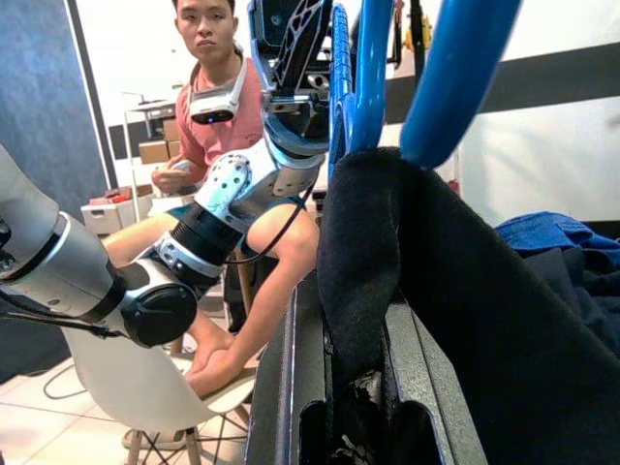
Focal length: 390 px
Looking through the camera, the spot at (589, 291) is about 369 millimetres away.
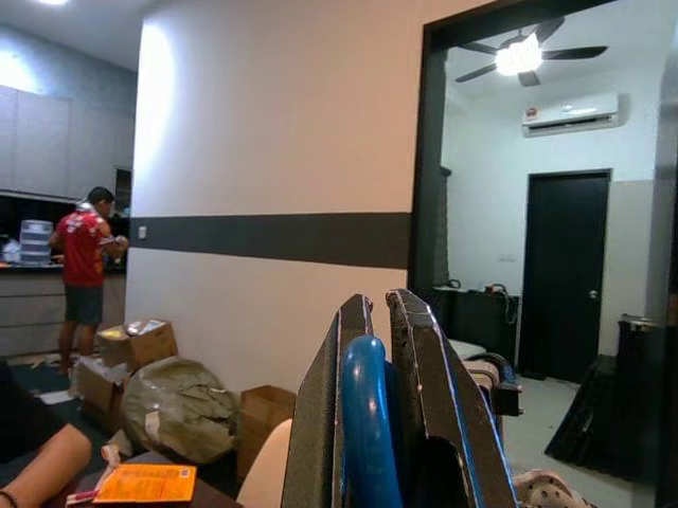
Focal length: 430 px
Looking through the camera, the spot at (351, 324) is about 88 millimetres away.
